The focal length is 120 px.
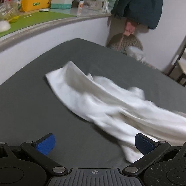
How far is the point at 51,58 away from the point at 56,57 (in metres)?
0.027

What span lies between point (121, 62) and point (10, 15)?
56.8 cm

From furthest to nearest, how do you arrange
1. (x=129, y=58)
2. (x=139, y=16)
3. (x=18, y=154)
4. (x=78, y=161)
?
(x=139, y=16) > (x=129, y=58) > (x=78, y=161) > (x=18, y=154)

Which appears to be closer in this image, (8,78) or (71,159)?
(71,159)

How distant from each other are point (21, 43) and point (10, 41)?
7.8 centimetres

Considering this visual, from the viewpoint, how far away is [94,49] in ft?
2.029

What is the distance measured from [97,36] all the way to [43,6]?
0.610 meters

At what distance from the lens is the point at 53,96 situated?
1.097 feet

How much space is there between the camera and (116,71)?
506 mm

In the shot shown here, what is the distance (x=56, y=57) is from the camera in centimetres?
48.6

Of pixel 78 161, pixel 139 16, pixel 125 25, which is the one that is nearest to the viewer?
pixel 78 161

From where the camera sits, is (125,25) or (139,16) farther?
(125,25)

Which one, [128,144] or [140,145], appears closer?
[140,145]

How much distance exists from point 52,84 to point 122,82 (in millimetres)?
261

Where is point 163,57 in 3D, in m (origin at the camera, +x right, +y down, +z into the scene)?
(1.015, -0.527, 1.486)

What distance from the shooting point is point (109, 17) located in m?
1.205

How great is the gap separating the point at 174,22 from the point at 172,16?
8.6 centimetres

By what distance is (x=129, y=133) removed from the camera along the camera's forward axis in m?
0.278

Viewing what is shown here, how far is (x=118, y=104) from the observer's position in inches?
12.58

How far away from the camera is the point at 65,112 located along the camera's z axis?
1.004 feet

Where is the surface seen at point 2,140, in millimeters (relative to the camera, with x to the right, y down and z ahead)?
(-209, 105, 204)

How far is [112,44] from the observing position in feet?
5.302

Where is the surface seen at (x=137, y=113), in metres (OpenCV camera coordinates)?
(0.123, 0.055, 0.314)
